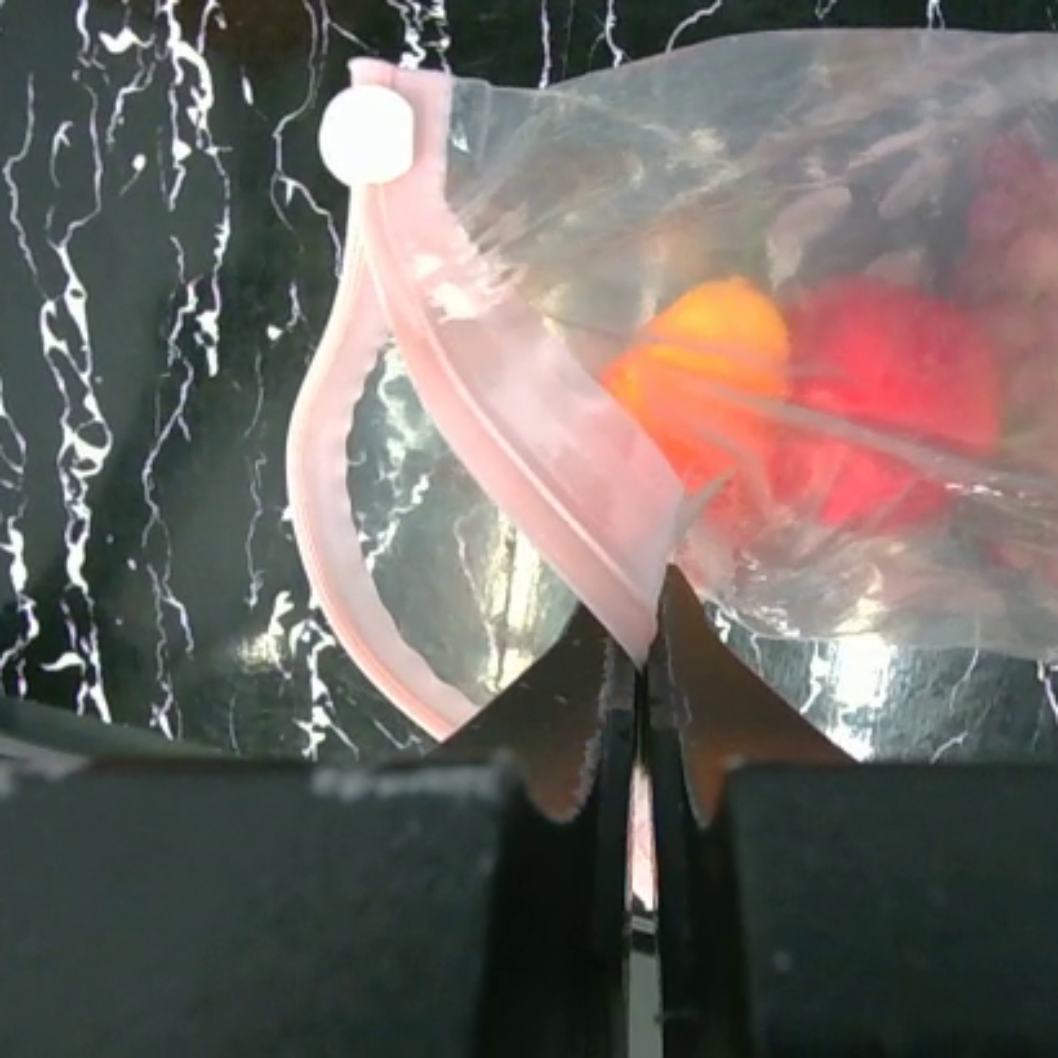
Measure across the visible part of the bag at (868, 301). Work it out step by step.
True size: about 22.0 cm
Endpoints: (838, 31), (908, 644)
Size in pixels = sqrt((908 - 838)^2 + (644 - 31)^2) = 617 px
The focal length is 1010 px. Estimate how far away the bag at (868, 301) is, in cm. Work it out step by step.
Distance from the camera = focal length * true size / size in pixels = 1010 * 22.0 / 617 = 36.0 cm
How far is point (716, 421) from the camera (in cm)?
34.5
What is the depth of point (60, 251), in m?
0.431
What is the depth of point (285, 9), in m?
0.387
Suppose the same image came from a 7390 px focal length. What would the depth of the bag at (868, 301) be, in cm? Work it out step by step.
Distance from the camera = focal length * true size / size in pixels = 7390 * 22.0 / 617 = 263.5 cm
